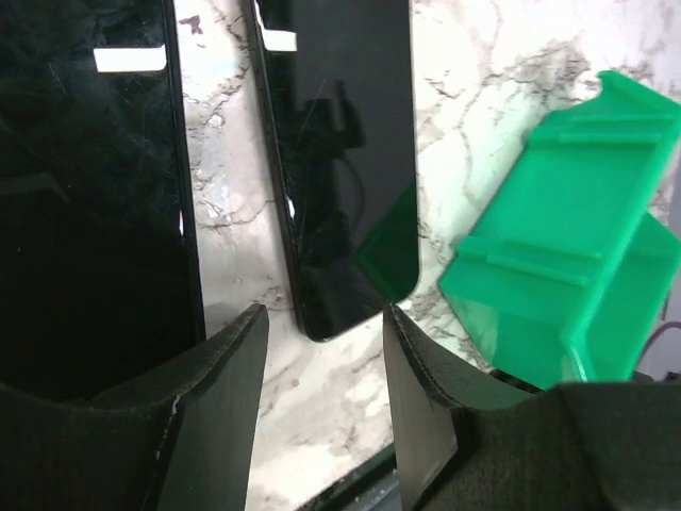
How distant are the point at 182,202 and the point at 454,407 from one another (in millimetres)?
101

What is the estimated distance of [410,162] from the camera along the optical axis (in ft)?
0.626

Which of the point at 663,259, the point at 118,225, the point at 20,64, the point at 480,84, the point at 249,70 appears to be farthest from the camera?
the point at 663,259

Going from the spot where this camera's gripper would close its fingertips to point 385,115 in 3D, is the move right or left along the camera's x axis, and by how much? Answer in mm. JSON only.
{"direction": "right", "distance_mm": 24}

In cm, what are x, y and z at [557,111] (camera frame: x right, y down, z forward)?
(13.8, -9.7, 26.9)

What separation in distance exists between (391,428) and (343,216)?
136 mm

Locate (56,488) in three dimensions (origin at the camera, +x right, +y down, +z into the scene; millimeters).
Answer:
(-31, 25, 45)

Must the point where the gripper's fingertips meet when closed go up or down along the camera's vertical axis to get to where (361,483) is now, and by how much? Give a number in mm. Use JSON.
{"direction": "down", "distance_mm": 107}

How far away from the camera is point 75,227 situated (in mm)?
109

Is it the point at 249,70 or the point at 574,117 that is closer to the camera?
the point at 249,70

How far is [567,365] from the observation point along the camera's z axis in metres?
0.191

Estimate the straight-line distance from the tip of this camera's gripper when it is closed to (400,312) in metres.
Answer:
0.030

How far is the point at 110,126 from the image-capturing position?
0.109 meters

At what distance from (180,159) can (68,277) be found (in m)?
0.044

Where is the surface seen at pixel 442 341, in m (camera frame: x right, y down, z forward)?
(0.060, 0.049, 0.253)

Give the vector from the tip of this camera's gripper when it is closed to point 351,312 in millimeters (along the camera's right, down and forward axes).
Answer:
(10, 5, 40)

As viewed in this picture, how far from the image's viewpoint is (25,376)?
0.361 ft

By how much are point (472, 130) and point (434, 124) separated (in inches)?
1.32

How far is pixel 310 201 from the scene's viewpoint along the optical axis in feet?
0.524

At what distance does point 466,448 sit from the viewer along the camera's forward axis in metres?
0.051

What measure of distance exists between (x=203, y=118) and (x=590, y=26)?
0.291 m

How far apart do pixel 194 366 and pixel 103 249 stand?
50 mm

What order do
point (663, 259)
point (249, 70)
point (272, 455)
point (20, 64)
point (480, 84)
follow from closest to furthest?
1. point (20, 64)
2. point (249, 70)
3. point (272, 455)
4. point (480, 84)
5. point (663, 259)

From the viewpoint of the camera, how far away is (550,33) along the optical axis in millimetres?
258

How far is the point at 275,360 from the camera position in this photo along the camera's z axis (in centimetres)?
17.5

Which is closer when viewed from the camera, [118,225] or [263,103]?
[118,225]

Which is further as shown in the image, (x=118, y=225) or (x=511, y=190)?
(x=511, y=190)
